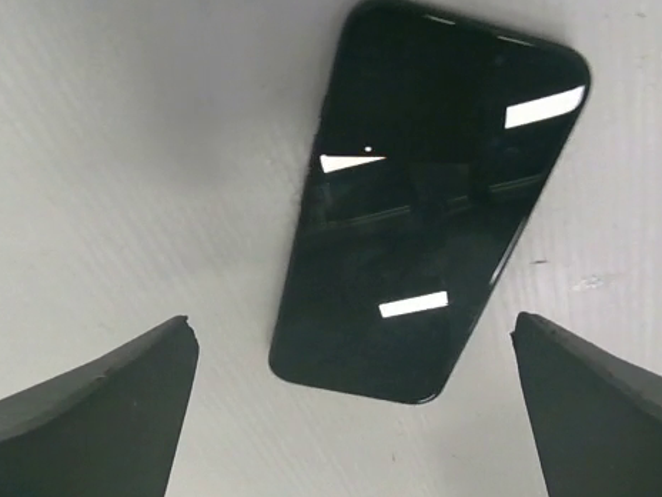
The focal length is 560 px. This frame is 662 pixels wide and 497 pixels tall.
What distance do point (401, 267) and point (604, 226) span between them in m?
0.070

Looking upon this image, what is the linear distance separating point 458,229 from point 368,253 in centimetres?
3.1

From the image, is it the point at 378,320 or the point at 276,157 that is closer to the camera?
the point at 276,157

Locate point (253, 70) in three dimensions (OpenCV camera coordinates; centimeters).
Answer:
(-2.2, -5.1, 16.1)

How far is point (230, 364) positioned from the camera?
22.6 centimetres

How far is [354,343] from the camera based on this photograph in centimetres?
21.0

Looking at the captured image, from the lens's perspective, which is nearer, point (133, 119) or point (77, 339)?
point (133, 119)

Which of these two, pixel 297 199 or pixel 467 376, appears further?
pixel 467 376

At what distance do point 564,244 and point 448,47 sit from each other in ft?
0.269

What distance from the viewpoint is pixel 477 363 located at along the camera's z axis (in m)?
0.221

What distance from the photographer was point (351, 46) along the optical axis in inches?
5.95

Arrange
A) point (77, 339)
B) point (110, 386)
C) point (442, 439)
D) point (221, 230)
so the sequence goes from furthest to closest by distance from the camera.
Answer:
point (442, 439) → point (77, 339) → point (221, 230) → point (110, 386)

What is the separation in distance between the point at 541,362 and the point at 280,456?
0.166 meters

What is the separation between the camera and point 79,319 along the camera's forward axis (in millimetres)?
215

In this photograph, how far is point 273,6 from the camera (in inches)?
5.96

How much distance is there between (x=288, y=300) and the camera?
0.658 feet

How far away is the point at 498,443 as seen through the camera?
0.814 ft

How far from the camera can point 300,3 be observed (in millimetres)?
151

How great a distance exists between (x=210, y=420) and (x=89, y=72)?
0.496 ft

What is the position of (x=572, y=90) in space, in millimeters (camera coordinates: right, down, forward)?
(68, -44, 154)

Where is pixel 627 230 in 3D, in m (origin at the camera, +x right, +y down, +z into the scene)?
(0.101, -0.006, 0.184)

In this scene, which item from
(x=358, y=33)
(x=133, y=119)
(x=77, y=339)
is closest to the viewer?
(x=358, y=33)

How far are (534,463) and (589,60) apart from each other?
0.610ft
